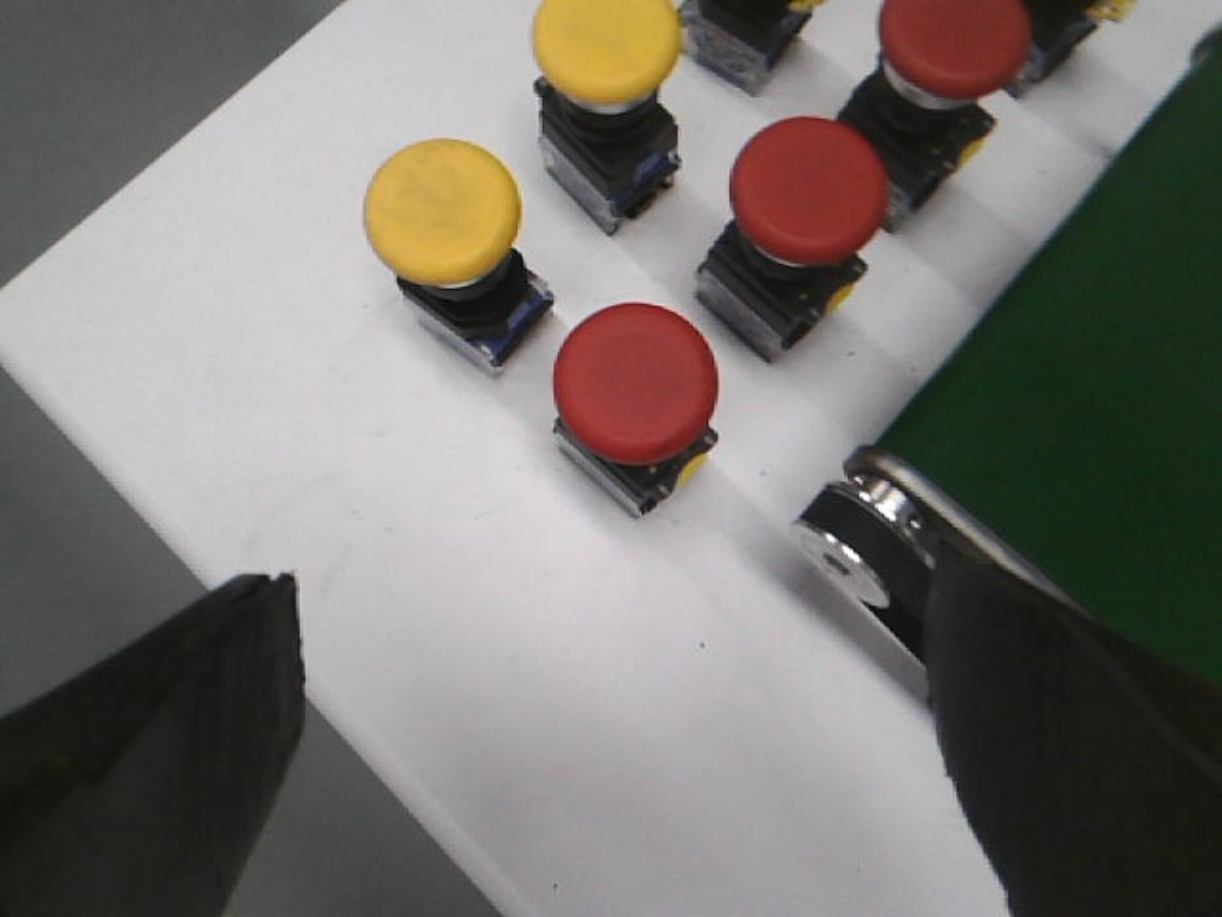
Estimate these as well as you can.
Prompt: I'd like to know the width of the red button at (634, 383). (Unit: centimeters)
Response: 3.7

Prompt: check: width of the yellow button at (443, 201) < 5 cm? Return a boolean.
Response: True

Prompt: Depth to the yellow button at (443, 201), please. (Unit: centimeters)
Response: 22.6

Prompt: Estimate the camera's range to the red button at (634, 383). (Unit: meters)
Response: 0.215

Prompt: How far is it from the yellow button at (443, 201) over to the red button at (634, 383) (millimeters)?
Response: 65

